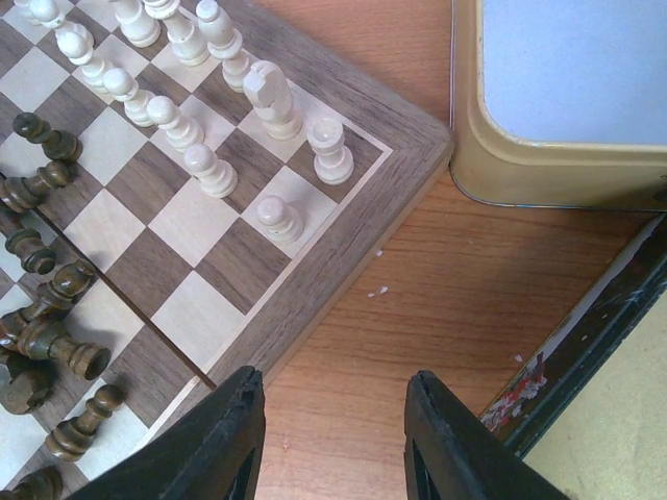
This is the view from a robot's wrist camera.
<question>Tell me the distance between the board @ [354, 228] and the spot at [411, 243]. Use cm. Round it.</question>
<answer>3</answer>
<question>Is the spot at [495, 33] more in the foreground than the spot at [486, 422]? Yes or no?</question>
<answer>no</answer>
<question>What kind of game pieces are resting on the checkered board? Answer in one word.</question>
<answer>chess</answer>
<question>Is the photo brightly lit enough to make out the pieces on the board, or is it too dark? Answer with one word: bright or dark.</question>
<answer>bright</answer>
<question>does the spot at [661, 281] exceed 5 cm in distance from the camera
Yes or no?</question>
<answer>yes</answer>
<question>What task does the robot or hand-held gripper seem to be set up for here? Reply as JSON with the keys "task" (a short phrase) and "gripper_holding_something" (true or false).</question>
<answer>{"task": "handling or arranging chess pieces", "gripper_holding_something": false}</answer>
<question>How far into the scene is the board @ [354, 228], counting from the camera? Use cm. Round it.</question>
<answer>17</answer>
